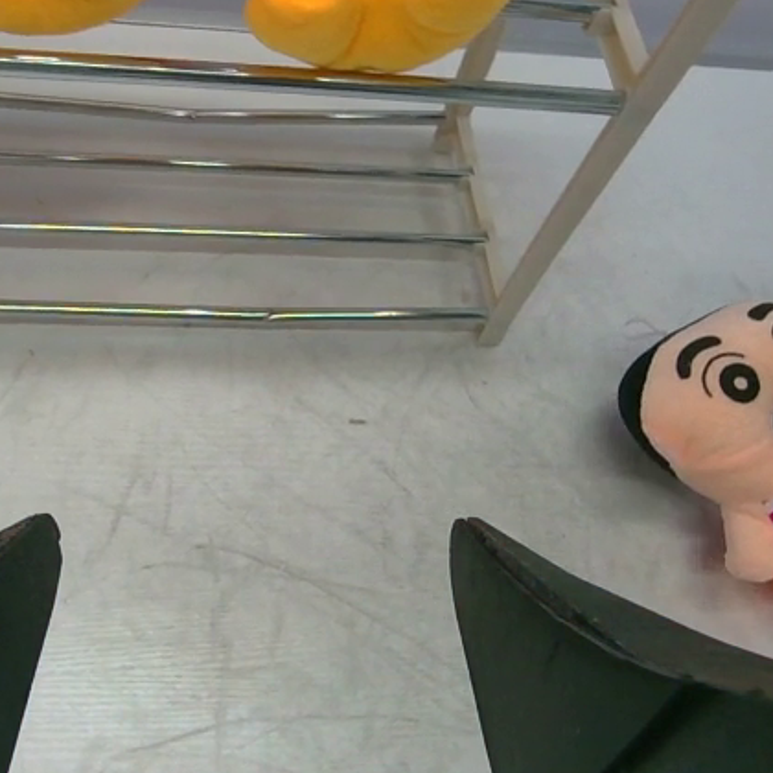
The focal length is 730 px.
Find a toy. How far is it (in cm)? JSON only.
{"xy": [749, 403], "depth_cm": 36.3}
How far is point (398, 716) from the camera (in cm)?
37.2
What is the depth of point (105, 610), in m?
0.38
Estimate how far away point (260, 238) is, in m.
0.48
